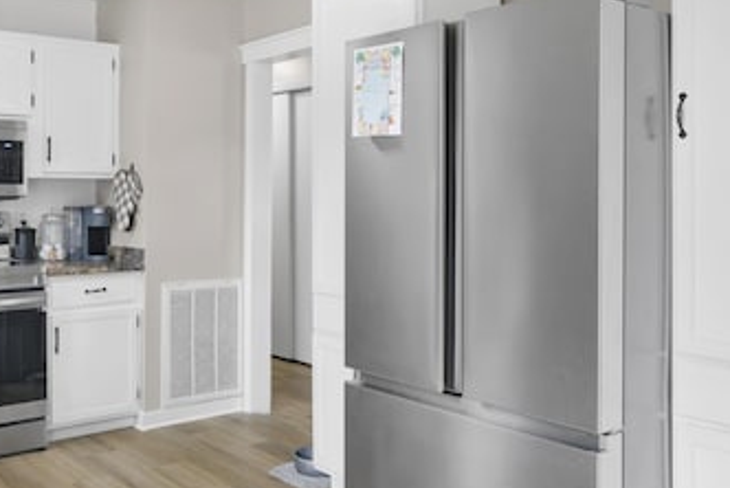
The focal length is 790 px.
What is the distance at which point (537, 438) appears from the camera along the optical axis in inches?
86.9

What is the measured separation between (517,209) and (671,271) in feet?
1.49

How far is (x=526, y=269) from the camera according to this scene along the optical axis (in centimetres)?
222

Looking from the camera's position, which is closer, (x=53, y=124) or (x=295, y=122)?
(x=53, y=124)

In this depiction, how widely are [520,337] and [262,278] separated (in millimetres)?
2741

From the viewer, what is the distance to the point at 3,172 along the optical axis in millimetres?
4039

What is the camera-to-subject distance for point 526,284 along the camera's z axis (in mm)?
2219

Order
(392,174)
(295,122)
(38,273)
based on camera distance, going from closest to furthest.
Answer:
(392,174) < (38,273) < (295,122)

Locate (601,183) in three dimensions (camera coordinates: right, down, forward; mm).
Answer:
(592, -157, 2067)

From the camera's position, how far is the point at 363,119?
8.69ft

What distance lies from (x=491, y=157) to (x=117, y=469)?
250 cm

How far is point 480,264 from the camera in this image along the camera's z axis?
2333mm

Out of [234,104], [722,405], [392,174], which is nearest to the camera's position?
[722,405]

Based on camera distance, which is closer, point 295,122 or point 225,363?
point 225,363

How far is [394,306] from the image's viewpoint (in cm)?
255

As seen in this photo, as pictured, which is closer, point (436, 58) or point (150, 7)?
point (436, 58)

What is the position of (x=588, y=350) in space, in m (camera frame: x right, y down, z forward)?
(0.56, 0.27, 2.09)

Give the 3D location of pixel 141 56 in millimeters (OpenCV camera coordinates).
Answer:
(-1259, -1060, 4299)

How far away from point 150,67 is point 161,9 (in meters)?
0.34

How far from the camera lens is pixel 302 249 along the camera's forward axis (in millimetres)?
6139

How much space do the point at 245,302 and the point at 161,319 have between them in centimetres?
55

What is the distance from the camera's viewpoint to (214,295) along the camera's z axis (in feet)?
15.2

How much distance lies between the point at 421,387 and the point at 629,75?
1092mm
